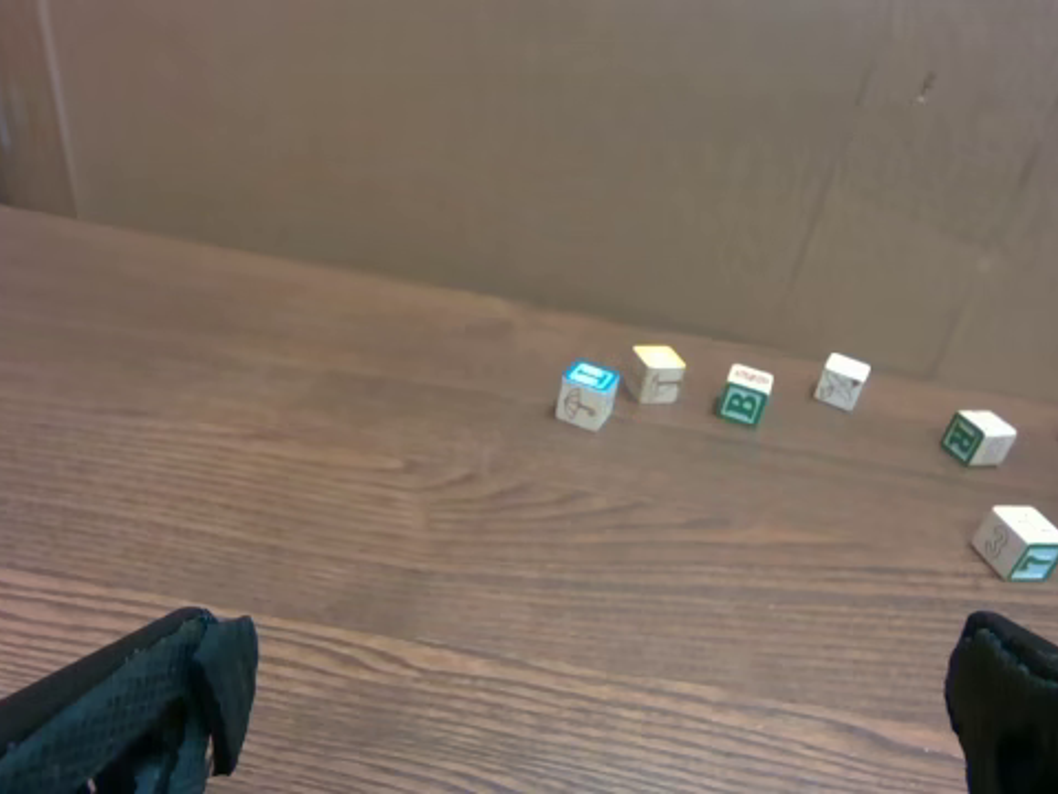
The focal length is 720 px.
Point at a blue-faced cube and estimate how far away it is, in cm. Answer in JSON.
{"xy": [587, 382], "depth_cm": 45.3}
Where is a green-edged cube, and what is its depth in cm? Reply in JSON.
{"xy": [750, 382], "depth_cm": 49.5}
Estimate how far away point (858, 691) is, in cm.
31.6
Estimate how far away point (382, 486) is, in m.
0.38
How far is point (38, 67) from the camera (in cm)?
60.8
